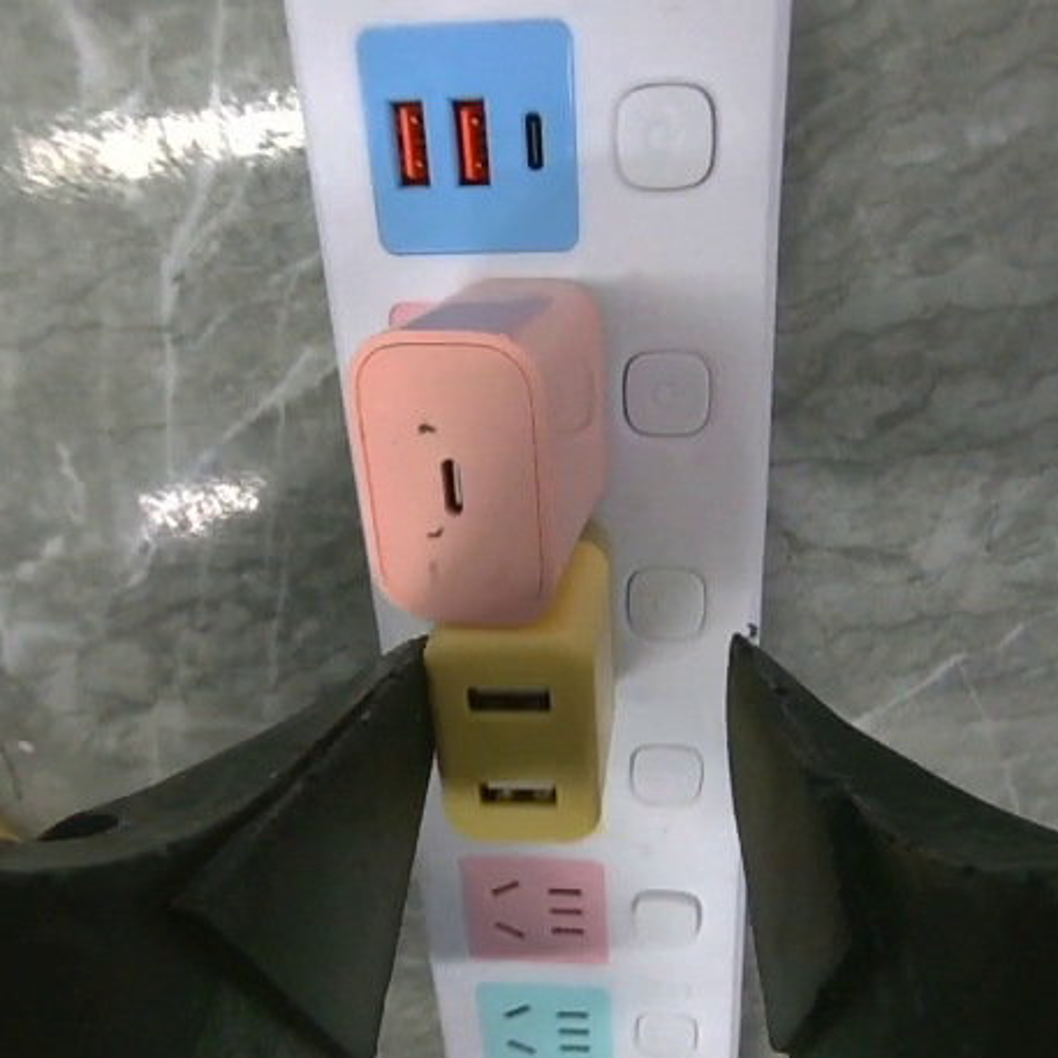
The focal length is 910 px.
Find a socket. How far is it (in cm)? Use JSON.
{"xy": [533, 908], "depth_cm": 21.5}
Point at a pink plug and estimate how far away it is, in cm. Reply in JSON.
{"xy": [471, 399], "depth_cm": 11.7}
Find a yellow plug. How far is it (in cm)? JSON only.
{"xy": [524, 695], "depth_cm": 13.5}
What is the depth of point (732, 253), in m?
0.148
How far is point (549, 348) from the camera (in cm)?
12.2
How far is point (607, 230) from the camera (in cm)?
14.8
